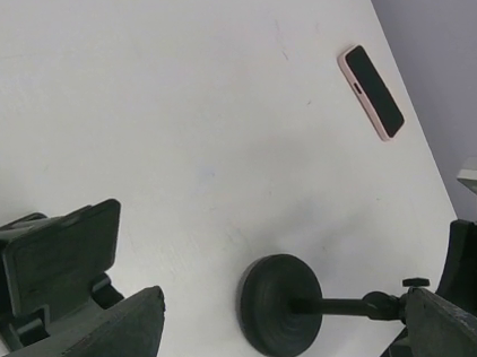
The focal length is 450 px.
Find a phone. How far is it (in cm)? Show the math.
Pixel: (357, 68)
Edges: (347, 49), (396, 134)
Size in the image = √((396 − 347)² + (134 − 49)²) = 98 px
True size ≈ 14.9 cm
Depth = focal length × true size / size in the image = 450 × 14.9 / 98 = 68.4 cm
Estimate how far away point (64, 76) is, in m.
0.374
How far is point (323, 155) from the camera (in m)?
0.592
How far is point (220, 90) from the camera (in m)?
0.491
